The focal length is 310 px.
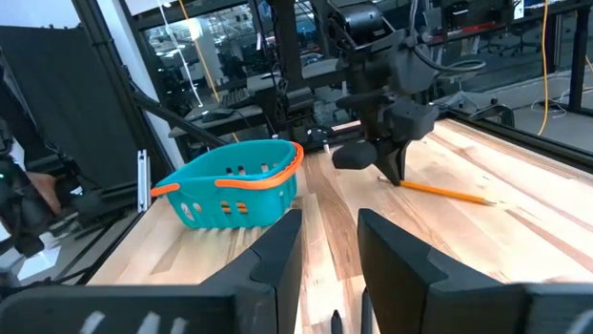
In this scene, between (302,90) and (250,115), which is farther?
(250,115)

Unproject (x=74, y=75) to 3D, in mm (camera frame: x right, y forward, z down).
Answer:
(-1524, 2137, -626)

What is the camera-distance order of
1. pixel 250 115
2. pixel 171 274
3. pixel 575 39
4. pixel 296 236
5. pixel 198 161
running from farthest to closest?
pixel 575 39 > pixel 250 115 > pixel 198 161 > pixel 171 274 > pixel 296 236

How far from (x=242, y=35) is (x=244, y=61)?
26.2 centimetres

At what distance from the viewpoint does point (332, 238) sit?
0.422 m

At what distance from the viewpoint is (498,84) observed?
3.452 meters

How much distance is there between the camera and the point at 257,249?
0.073 metres

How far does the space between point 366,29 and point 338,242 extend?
30.1 centimetres

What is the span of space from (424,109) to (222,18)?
3310 mm

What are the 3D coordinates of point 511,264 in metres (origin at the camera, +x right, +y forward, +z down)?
(0.221, 0.309, 0.100)

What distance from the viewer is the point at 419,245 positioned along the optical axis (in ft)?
0.250

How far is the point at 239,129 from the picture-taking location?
1169 millimetres

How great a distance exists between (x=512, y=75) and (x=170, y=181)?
4073 mm

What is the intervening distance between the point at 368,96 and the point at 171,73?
11.158 ft

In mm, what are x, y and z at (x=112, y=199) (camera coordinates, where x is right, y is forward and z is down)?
(-479, 806, 86)

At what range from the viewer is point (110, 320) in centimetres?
3.5

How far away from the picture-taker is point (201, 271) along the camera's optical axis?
42.3cm

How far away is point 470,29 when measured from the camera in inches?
97.59

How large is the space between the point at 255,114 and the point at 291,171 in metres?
0.736

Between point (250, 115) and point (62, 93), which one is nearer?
point (250, 115)

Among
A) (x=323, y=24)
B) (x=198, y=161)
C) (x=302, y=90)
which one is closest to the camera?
(x=323, y=24)

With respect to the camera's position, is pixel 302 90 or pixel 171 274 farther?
pixel 302 90

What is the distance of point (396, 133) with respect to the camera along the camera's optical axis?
18.10 inches
